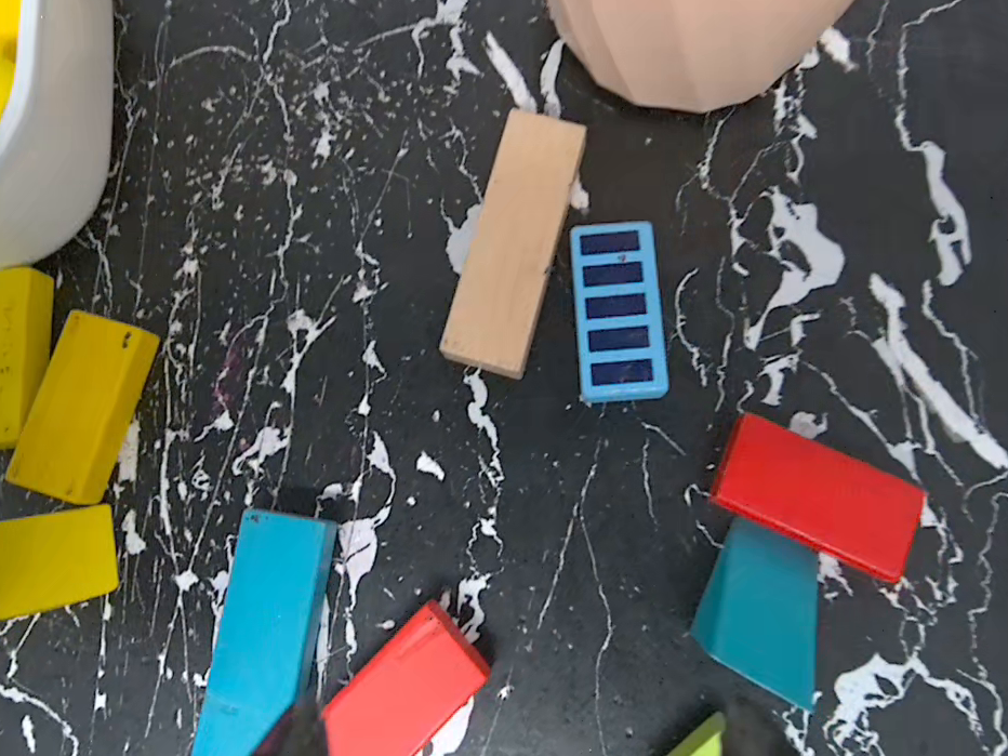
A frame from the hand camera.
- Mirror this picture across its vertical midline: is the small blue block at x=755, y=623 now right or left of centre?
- Left
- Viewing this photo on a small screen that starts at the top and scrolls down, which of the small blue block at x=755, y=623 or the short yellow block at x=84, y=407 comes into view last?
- The small blue block
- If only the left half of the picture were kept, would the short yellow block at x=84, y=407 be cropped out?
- No
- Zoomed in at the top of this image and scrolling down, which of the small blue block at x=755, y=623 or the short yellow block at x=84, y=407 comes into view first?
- The short yellow block
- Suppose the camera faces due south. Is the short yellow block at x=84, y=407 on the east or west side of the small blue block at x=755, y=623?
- East
